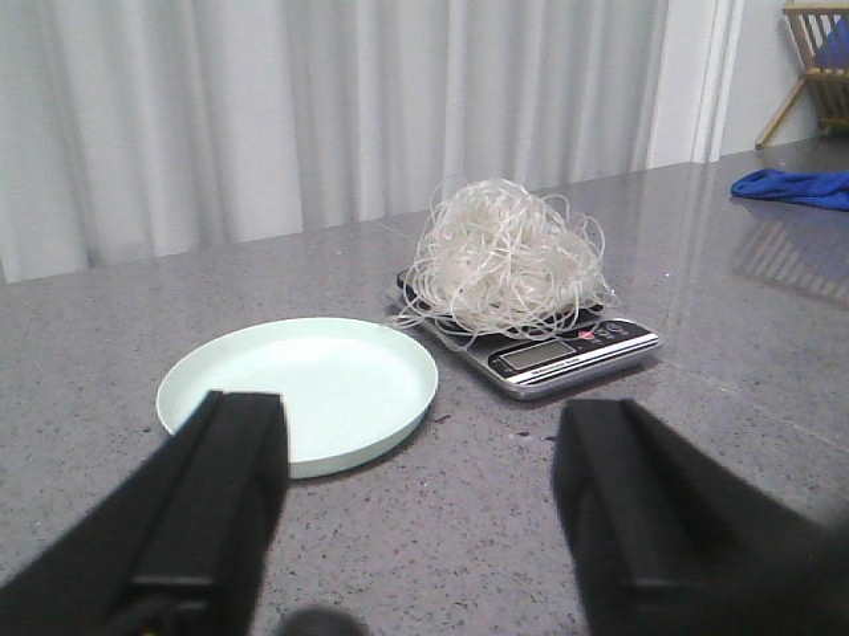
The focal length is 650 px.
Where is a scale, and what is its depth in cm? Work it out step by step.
Location: (528, 370)
Opposite edges: (466, 361), (658, 347)
Span in pixels = sqrt((658 - 466)**2 + (361 - 347)**2) = 193 px
Physical span ~ 14.5 cm
Depth = focal length * physical span / span in pixels = 650 * 14.5 / 193 = 48.8 cm
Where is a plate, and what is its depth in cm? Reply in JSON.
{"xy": [354, 380], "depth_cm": 47.1}
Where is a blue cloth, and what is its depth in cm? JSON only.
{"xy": [809, 188], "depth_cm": 94.5}
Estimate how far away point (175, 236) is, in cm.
74.5
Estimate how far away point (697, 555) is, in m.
0.078
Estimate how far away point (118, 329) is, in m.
0.566
